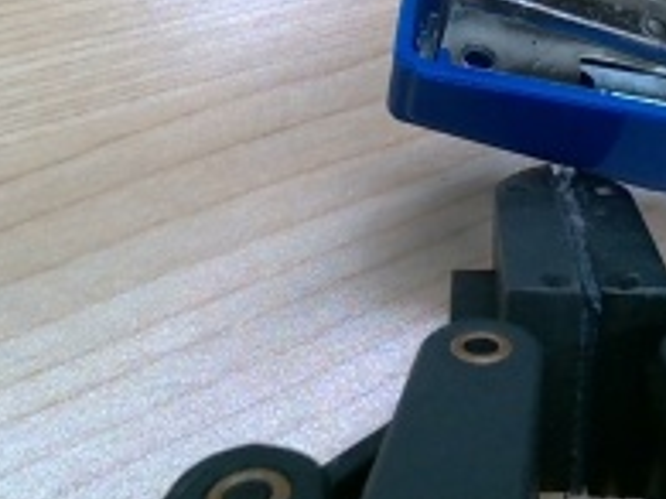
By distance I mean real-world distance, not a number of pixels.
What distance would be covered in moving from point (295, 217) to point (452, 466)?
7.8cm

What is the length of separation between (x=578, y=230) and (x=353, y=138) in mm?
59

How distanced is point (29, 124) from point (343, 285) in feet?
0.18

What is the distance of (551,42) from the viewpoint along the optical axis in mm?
86

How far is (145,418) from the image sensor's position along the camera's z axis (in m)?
0.10

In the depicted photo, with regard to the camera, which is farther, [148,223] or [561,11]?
[148,223]

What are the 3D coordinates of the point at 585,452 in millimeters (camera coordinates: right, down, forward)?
(22, 18, 62)

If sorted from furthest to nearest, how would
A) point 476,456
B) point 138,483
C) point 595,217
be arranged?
point 138,483, point 595,217, point 476,456

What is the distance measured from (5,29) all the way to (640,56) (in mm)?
104

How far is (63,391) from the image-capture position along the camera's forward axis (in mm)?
105

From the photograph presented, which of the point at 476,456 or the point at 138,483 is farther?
the point at 138,483

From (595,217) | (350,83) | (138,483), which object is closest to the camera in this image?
(595,217)

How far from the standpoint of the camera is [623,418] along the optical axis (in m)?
0.06

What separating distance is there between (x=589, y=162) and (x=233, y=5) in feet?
0.26

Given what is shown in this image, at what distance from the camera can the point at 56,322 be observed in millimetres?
110

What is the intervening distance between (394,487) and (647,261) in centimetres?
3.5

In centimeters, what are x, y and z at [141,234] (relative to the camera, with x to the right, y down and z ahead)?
(-2.7, -0.2, 11.6)

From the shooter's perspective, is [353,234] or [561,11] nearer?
[561,11]

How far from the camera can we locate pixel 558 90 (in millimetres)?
84

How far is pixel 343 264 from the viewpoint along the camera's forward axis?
11.3cm

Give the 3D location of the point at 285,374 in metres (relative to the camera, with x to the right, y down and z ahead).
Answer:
(-0.006, 0.017, 0.106)

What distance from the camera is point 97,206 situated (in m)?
0.12

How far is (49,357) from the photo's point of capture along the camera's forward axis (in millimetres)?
107
